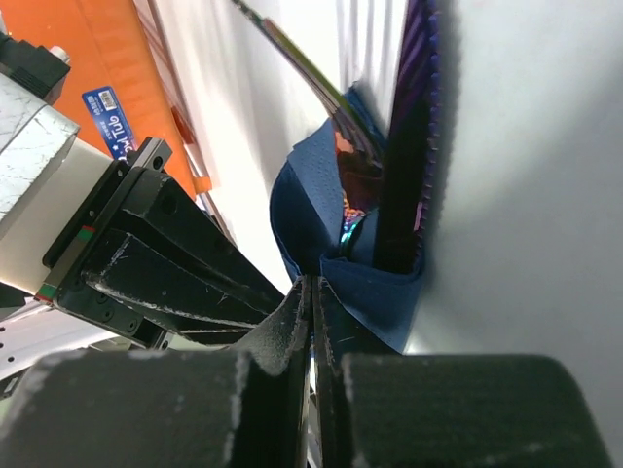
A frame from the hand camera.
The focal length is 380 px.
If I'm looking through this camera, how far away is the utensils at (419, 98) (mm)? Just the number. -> 77
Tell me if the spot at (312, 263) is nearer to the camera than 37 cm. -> Yes
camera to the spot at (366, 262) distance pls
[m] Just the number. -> 0.123
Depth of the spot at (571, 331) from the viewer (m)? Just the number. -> 0.070
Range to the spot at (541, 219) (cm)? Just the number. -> 6.7
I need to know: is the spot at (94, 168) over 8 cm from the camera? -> Yes
